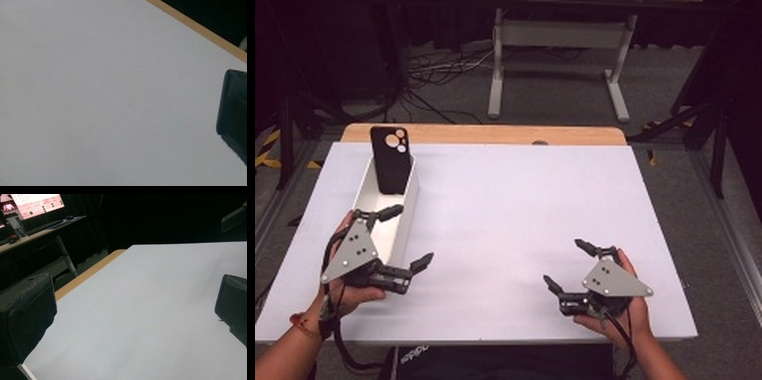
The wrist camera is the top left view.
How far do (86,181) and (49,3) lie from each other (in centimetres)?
25.6

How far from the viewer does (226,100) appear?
9.9cm

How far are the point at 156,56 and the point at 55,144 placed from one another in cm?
20.4

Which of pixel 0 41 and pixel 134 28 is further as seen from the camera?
pixel 134 28

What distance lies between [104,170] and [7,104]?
0.296ft

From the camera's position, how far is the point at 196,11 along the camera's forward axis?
2.152m

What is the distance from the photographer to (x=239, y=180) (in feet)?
0.887

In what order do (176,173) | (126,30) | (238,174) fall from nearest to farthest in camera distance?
1. (176,173)
2. (238,174)
3. (126,30)

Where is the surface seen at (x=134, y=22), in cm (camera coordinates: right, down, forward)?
(1.6, -10.4, 42.9)

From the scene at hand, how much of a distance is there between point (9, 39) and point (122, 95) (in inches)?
5.04

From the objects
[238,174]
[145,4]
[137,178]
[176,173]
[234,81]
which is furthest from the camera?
[145,4]

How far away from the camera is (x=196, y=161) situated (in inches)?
10.47

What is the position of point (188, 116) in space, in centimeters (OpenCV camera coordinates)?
(6.3, 2.2, 30.8)

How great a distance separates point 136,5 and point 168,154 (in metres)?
0.293

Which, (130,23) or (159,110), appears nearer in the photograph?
(159,110)

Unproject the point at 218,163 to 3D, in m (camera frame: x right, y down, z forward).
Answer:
(0.080, 0.060, 0.274)

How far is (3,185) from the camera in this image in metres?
0.178

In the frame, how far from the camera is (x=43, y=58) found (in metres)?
0.284

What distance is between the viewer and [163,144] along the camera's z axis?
26.3 cm

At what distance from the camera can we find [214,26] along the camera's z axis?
2.139 metres

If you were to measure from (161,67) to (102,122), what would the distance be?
134 mm

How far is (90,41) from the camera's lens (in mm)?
343
